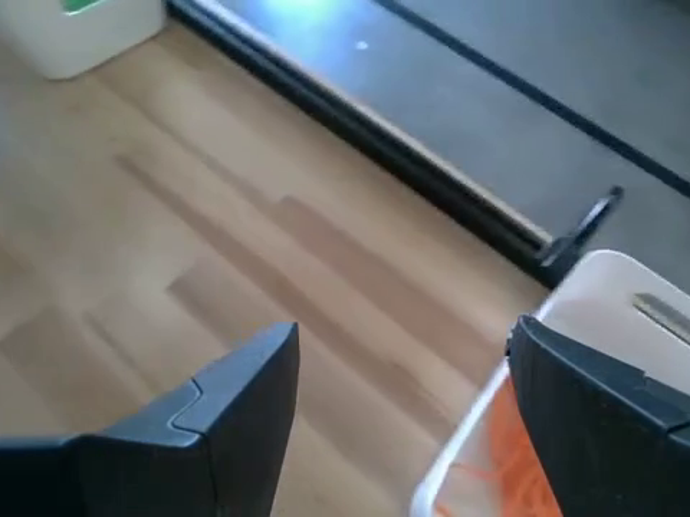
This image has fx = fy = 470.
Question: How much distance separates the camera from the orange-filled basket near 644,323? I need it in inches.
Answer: 11

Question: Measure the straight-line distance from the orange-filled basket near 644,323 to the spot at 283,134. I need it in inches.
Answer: 12

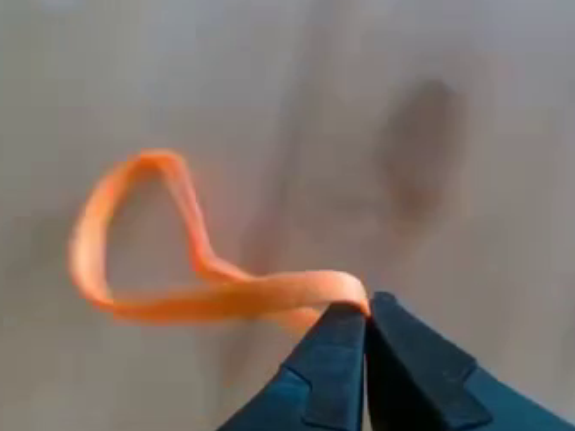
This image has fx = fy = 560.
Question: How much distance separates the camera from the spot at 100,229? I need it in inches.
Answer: 5

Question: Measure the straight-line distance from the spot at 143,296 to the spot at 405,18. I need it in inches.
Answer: 3

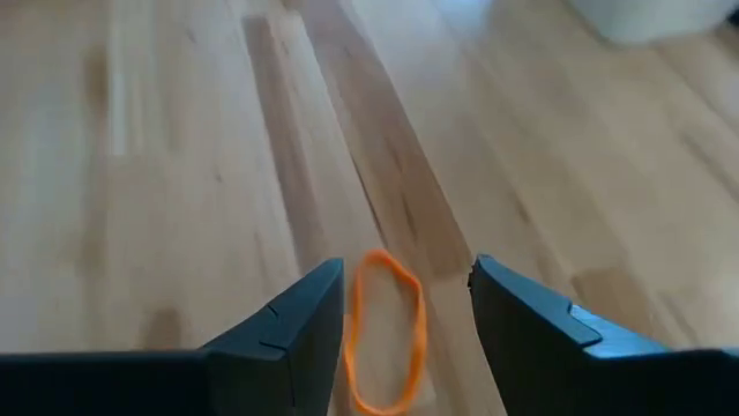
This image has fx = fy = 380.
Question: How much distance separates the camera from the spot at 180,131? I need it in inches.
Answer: 9

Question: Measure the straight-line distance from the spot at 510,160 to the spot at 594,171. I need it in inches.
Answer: 2

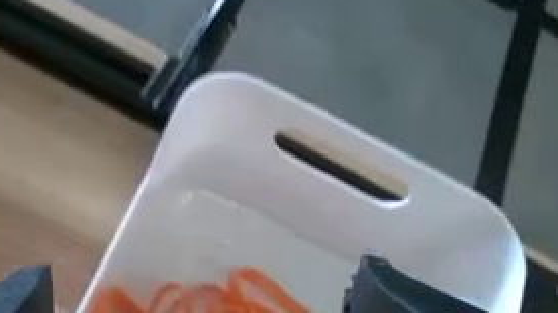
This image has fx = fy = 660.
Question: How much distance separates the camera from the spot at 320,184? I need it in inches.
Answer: 11

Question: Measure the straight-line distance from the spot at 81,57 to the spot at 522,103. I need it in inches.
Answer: 62

